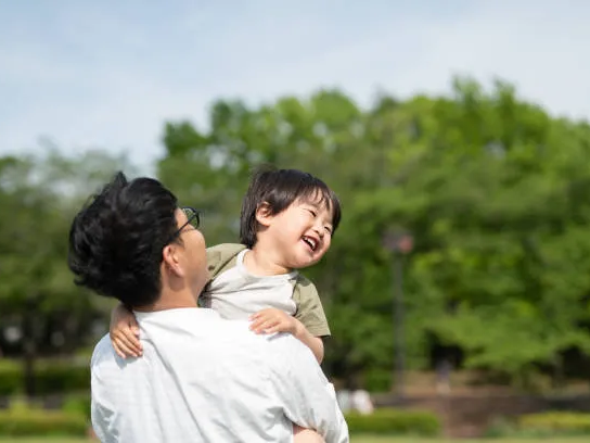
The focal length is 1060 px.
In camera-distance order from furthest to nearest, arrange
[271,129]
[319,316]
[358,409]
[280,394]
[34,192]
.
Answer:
1. [271,129]
2. [34,192]
3. [358,409]
4. [319,316]
5. [280,394]

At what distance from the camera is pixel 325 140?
38.3 meters

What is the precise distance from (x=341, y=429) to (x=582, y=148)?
100 ft

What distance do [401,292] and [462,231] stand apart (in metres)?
4.45

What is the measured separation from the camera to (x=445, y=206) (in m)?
32.8

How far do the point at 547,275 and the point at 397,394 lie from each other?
21.3 ft

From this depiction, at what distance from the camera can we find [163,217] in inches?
109

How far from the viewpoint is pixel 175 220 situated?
2808 millimetres

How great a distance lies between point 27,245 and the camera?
113ft

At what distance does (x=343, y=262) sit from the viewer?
34203mm

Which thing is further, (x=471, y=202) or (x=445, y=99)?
(x=445, y=99)

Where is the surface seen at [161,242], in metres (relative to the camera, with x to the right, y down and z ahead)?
(-0.35, 0.05, 2.76)

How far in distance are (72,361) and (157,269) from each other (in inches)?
2023

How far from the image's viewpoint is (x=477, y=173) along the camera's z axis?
33.1 meters

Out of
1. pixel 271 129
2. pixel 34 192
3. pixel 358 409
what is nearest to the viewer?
pixel 358 409

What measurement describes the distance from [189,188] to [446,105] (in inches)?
649

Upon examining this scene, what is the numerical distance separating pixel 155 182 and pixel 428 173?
30.8 m

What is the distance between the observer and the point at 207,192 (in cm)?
3304

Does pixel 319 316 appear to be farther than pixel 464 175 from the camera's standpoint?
No

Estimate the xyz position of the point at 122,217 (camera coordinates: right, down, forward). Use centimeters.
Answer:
(-44, -1, 272)

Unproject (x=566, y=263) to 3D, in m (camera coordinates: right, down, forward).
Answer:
(7.82, 1.20, 30.60)

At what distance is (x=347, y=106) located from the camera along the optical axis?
4902 cm

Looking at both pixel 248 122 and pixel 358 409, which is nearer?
pixel 358 409
